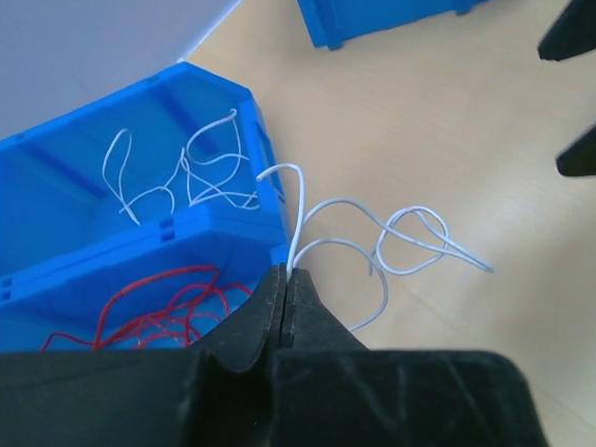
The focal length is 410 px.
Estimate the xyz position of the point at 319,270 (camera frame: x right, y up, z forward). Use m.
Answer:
(0.019, -0.040, 0.351)

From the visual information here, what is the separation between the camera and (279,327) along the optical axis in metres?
0.091

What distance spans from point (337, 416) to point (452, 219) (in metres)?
0.330

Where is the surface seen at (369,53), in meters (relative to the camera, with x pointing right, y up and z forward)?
(0.076, 0.181, 0.432)

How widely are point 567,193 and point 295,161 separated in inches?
9.32

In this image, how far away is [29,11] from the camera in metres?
0.387

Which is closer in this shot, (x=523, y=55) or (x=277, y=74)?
(x=523, y=55)

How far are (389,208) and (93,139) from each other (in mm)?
276

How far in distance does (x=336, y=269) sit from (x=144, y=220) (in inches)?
8.25

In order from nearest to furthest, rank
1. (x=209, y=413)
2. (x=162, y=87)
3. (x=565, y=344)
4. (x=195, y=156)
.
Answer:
(x=209, y=413) < (x=565, y=344) < (x=162, y=87) < (x=195, y=156)

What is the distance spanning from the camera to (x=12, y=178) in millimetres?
367

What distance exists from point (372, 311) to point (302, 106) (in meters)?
0.227

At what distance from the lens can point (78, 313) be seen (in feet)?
1.103

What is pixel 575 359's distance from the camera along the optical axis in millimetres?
271

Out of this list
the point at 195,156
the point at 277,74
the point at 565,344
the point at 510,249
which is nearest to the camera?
the point at 565,344

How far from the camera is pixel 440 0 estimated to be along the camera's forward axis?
40.8cm

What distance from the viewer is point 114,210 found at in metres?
0.440

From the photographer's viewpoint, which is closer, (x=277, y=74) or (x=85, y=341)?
(x=85, y=341)

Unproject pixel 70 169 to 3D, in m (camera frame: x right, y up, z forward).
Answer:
(-0.225, 0.053, 0.403)

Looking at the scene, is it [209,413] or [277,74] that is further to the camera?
[277,74]

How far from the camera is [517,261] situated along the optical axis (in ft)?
1.007

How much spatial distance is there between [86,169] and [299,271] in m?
0.350

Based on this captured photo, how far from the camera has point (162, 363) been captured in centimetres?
3.4
